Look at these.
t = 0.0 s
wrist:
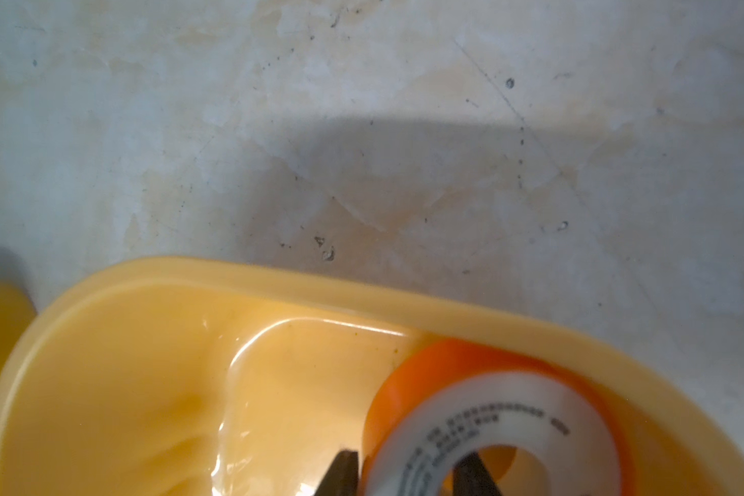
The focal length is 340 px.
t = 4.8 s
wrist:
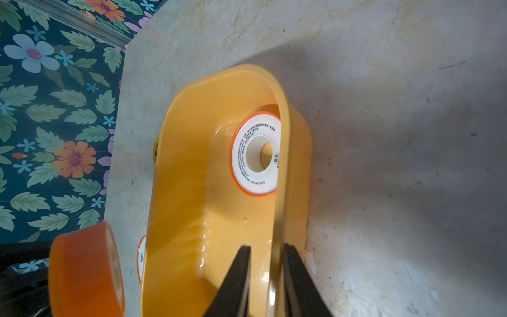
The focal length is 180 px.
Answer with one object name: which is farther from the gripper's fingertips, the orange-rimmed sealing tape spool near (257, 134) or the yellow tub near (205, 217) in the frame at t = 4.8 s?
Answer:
the yellow tub
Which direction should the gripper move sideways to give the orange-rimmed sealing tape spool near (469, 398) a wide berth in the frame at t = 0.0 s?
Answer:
left
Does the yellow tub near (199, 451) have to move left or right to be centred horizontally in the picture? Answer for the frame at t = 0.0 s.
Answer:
right
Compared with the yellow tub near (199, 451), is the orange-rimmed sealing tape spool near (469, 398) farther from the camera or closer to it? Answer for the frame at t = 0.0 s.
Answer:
closer
